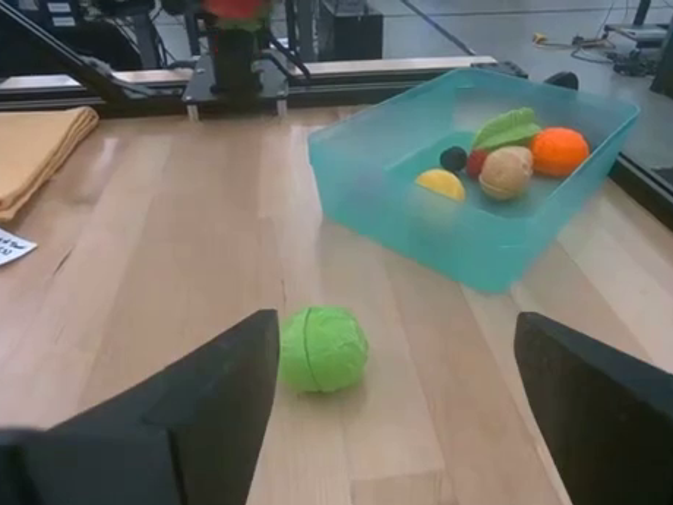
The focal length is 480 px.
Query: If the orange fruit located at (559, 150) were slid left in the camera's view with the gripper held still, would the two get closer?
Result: yes
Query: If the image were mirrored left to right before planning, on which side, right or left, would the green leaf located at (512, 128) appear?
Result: left
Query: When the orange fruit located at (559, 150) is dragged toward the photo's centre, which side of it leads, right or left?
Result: left
